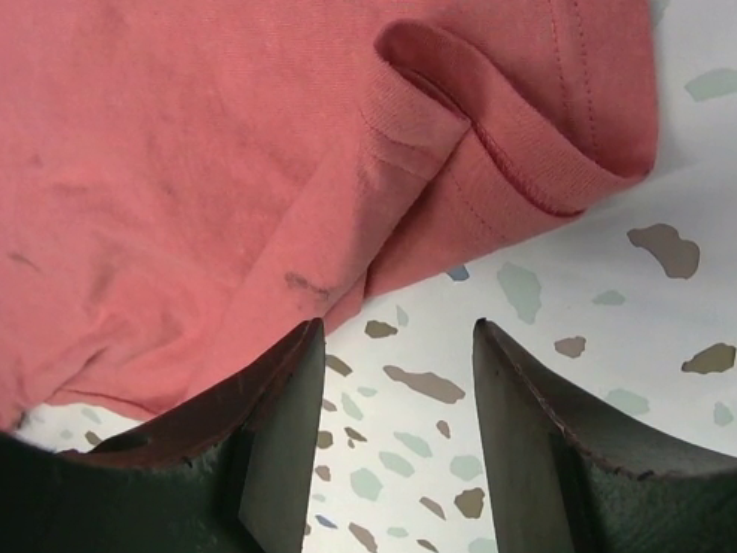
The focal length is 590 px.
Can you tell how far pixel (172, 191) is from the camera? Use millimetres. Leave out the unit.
223
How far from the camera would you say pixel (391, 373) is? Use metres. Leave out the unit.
0.218
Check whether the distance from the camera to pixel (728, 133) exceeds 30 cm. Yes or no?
No.
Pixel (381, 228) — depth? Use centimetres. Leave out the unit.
15.7
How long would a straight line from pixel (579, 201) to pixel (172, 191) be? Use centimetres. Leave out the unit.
15.0
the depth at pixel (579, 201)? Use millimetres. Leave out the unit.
138
